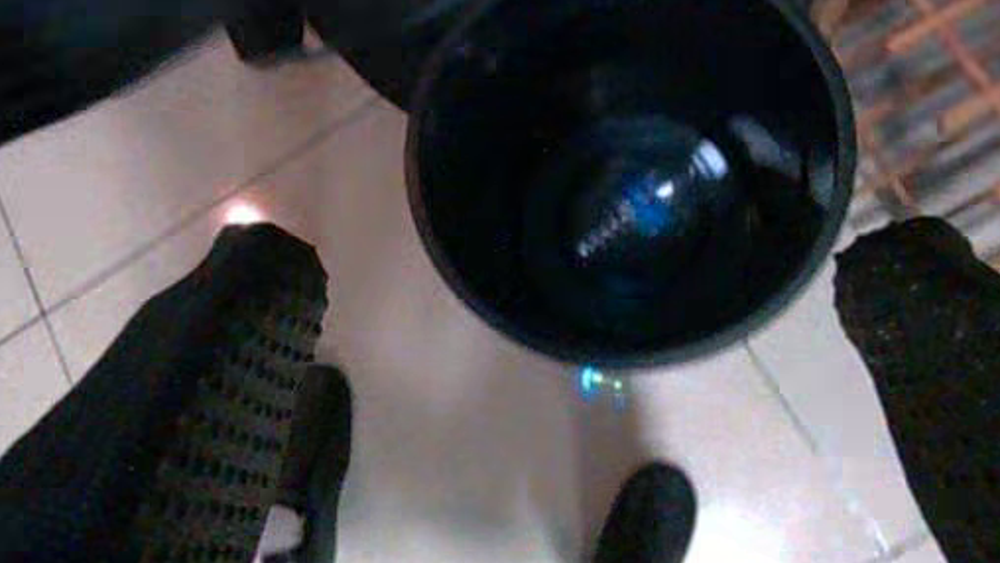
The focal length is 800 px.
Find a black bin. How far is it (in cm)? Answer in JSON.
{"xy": [630, 156], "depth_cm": 63.6}
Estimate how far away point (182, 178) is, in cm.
73.2
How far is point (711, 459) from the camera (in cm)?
60.3
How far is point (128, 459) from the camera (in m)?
0.061
